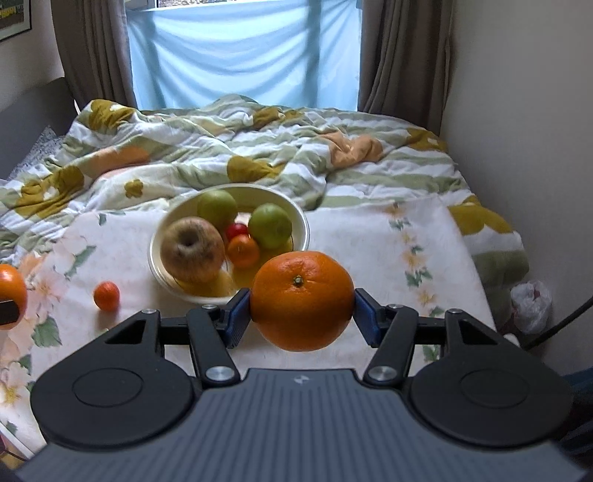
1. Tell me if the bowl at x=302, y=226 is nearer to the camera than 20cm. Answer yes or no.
No.
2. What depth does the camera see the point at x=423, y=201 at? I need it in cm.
Roughly 40.9cm.
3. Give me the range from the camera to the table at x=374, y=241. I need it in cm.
Roughly 35.8cm.
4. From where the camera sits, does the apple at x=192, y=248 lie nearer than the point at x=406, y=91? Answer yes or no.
Yes.
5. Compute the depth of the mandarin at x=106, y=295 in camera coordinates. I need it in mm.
Looks like 253mm.
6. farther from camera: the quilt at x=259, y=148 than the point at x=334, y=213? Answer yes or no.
Yes.
